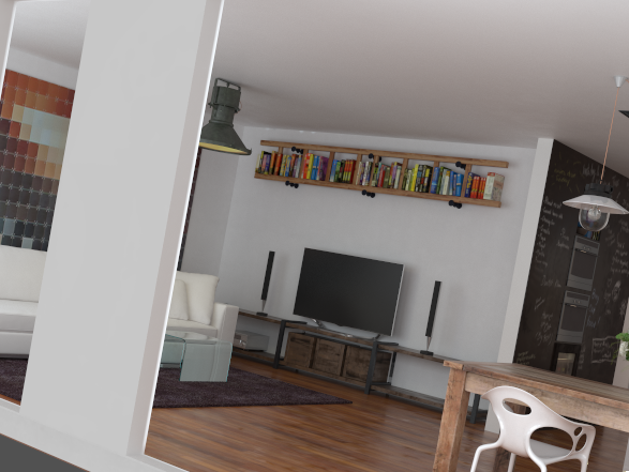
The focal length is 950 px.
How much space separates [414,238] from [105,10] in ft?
16.9

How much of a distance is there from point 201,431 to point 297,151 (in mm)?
4886

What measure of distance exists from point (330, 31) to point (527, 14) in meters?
1.42

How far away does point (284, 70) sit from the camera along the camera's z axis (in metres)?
7.10

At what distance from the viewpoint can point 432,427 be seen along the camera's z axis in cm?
757

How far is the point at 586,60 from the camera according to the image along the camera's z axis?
206 inches

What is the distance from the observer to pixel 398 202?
30.9 ft

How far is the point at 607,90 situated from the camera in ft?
19.2

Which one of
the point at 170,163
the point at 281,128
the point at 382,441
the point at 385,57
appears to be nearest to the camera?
the point at 170,163

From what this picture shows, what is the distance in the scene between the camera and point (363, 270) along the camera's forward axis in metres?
9.33

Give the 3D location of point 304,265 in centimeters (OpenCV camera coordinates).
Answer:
(-10, 31, 978)

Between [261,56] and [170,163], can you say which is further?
[261,56]

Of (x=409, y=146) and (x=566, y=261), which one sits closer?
(x=566, y=261)

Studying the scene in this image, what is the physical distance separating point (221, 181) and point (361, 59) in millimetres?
4597

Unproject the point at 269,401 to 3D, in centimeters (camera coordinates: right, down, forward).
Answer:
(-35, 128, 728)

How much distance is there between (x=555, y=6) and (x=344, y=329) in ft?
18.5

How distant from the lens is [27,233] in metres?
8.72

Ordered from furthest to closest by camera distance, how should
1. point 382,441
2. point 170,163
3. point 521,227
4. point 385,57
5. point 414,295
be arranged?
point 414,295
point 521,227
point 382,441
point 385,57
point 170,163

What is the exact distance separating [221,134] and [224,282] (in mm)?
3162

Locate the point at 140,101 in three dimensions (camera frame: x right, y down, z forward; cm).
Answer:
(-79, -61, 438)

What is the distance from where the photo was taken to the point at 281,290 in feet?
33.4

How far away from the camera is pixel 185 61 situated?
423 cm
